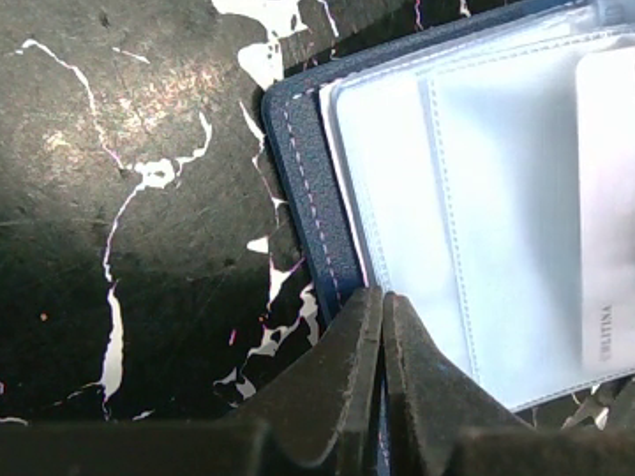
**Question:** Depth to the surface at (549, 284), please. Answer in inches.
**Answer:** 5.8

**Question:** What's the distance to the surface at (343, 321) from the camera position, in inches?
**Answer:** 4.7

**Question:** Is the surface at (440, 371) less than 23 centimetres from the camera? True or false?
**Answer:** true

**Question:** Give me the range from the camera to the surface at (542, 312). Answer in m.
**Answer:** 0.151

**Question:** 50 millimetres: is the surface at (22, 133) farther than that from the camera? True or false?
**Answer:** true

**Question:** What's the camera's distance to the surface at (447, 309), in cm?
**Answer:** 14.9

